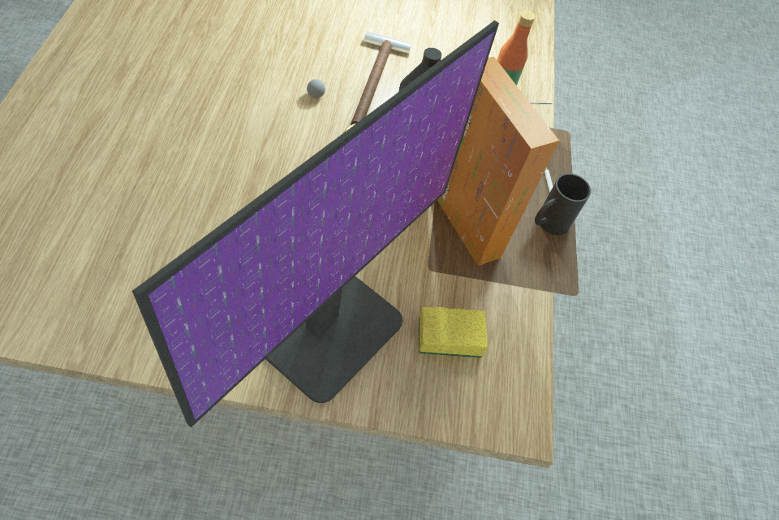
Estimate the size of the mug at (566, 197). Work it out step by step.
Actual size: about 12.2 cm
Edges: (547, 232), (579, 176)
Size in the image = sqrt((579 - 547)^2 + (232 - 176)^2) = 64 px
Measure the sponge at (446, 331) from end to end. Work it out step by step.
Actual size: about 11.5 cm
Edges: (419, 329), (486, 334)
Size in the image = sqrt((486 - 419)^2 + (334 - 329)^2) = 67 px
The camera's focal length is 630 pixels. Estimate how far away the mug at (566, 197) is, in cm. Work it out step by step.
Distance from the camera = focal length * actual size / size in the image = 630 * 12.2 / 64 = 120.1 cm
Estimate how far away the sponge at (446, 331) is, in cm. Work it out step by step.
Distance from the camera = focal length * actual size / size in the image = 630 * 11.5 / 67 = 108.1 cm
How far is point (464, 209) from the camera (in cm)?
117.5
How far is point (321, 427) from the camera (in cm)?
159.9
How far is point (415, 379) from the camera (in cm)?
105.6
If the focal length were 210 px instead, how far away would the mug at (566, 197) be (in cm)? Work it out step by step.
Distance from the camera = focal length * actual size / size in the image = 210 * 12.2 / 64 = 40.0 cm
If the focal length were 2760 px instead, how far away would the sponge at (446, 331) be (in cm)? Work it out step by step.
Distance from the camera = focal length * actual size / size in the image = 2760 * 11.5 / 67 = 473.7 cm
